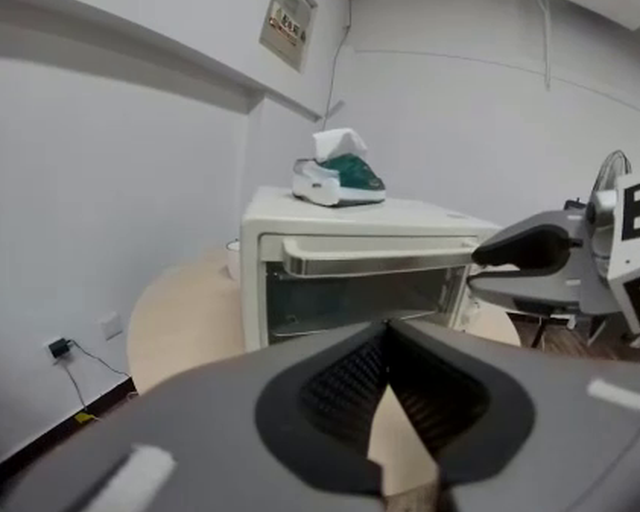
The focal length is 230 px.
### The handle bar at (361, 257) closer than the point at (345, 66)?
Yep

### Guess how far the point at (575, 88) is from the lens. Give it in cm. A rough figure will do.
Close to 75 centimeters.

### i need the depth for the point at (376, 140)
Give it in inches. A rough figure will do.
Estimated at 62 inches.

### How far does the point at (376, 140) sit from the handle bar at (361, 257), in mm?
About 1644 millimeters, straight-line.

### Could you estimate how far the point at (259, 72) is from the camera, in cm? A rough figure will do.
It's 95 centimeters away.

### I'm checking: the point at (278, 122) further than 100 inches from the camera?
Nope

